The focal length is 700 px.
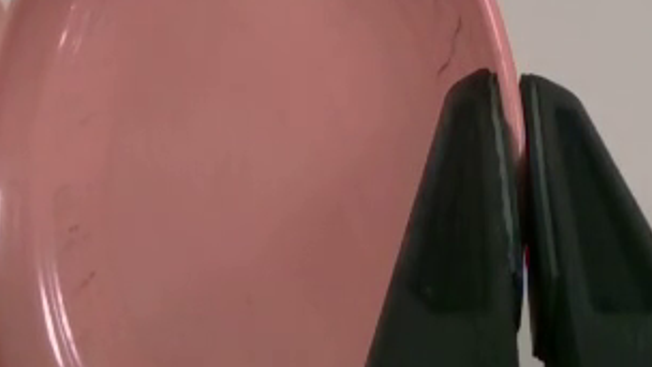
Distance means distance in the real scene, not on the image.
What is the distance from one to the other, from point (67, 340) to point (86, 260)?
0.073 ft

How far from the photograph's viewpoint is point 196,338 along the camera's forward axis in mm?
198

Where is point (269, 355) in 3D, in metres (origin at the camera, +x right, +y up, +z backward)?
(-0.013, -0.042, -0.181)

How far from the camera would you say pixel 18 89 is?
0.754 feet

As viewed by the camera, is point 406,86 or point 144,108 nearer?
point 406,86

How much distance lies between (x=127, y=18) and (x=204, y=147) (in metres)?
0.049

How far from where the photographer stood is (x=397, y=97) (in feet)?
0.509

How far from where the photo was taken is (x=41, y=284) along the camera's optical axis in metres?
0.225

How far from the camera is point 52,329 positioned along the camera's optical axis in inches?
8.67

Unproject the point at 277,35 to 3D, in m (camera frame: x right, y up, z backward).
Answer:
(-0.012, 0.038, -0.182)

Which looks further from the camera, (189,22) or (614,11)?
(614,11)

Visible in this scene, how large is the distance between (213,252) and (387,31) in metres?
0.078

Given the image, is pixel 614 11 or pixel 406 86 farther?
pixel 614 11

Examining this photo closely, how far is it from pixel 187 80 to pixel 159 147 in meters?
0.021

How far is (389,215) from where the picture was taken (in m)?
0.157

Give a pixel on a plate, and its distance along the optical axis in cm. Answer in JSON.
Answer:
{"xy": [204, 119], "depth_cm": 20.0}

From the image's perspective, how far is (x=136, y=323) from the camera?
21.1 cm

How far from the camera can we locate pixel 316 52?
0.569ft
